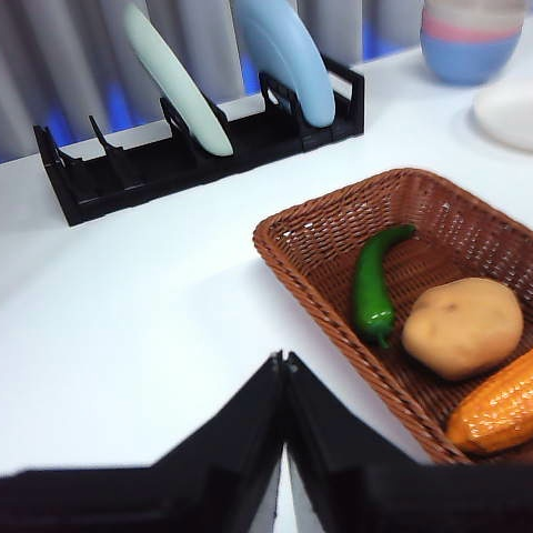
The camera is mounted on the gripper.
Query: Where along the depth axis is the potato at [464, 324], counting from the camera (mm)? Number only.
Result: 345
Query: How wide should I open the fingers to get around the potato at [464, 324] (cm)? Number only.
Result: 8.4
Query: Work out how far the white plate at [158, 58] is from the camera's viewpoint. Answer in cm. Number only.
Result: 50.9
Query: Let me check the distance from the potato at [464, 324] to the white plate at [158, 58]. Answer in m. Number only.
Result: 0.389
